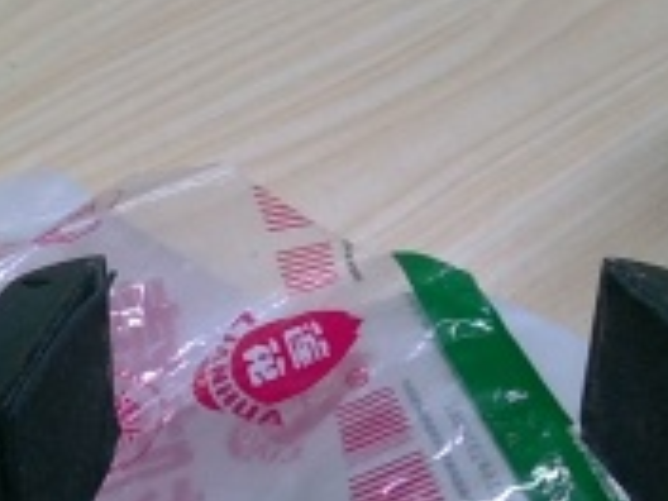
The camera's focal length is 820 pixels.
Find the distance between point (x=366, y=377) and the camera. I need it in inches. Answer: 5.1 inches
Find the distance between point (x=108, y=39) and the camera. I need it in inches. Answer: 9.8 inches
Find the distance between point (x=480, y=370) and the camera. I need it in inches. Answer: 5.0 inches
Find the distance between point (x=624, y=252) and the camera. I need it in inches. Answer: 8.1 inches
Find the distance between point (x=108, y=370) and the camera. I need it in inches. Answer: 3.9 inches
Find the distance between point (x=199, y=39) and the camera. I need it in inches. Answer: 9.9 inches
